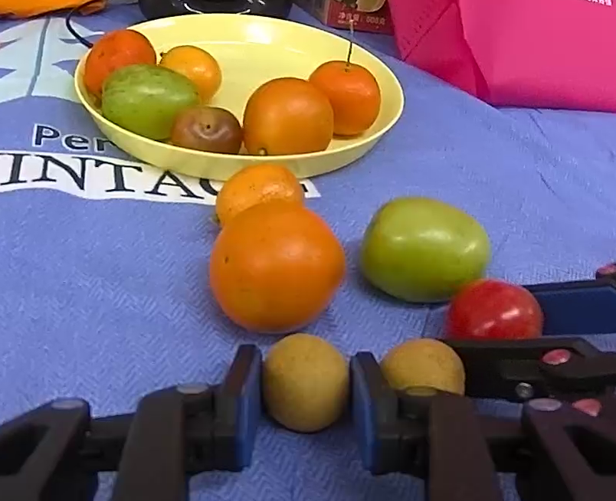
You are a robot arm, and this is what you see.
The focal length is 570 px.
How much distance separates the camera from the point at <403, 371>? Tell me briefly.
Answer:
14.6 centimeters or so.
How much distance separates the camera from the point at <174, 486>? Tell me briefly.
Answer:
7.0 centimeters or so.
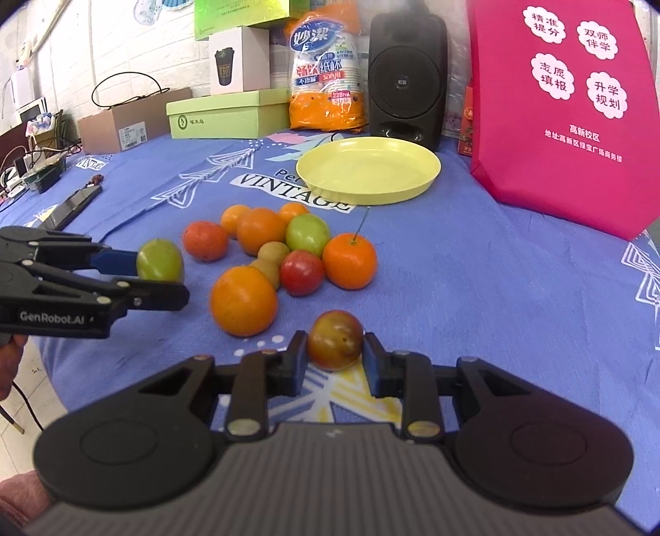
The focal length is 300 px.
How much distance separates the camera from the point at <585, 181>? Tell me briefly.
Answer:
27.1 centimeters or so.
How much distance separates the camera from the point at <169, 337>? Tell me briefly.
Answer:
18.5 centimeters or so.
